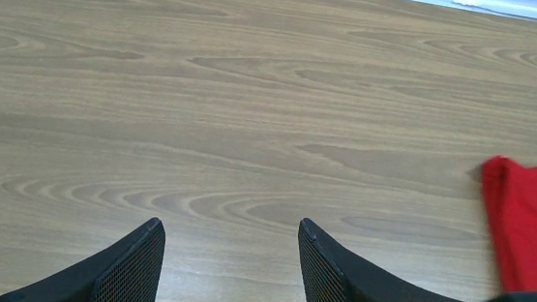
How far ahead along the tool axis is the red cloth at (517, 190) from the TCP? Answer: 16.8 cm
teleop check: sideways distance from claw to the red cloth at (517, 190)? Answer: right 29.8 cm
